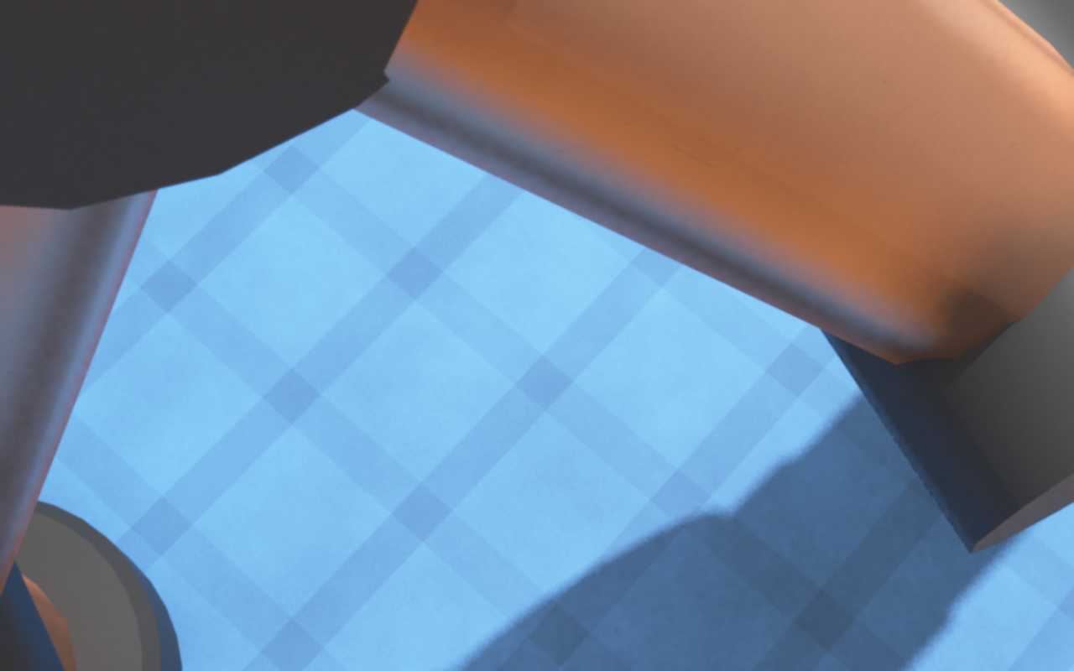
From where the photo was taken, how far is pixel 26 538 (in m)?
0.424

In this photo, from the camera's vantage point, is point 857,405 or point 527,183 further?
point 857,405

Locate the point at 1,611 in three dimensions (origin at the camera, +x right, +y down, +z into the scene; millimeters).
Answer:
(-108, 55, 322)

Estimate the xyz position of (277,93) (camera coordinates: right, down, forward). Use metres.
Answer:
(-0.027, -0.025, 0.167)

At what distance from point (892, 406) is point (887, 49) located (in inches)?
3.40

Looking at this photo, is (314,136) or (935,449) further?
(314,136)

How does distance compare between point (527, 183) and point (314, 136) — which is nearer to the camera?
point (527, 183)

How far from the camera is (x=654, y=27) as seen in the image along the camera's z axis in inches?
7.13

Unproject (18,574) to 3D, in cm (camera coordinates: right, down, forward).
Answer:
(-11.0, 5.1, 33.8)

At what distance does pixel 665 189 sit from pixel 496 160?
22mm

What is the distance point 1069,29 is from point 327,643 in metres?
0.273

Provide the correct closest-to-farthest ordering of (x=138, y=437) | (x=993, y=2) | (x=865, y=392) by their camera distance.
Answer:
(x=993, y=2) < (x=865, y=392) < (x=138, y=437)

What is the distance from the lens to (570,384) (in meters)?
0.475

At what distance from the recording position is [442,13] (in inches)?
6.62

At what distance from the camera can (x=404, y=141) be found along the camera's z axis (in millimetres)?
504

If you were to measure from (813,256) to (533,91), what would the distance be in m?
0.059

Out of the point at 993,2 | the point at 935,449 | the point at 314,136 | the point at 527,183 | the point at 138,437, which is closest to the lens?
the point at 527,183

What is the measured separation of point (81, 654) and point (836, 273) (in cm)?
26.1

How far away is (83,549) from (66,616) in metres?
0.018

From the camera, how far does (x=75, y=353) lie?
230mm

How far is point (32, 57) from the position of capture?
141 millimetres

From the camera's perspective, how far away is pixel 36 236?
0.190 m

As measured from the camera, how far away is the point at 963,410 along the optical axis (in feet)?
0.849
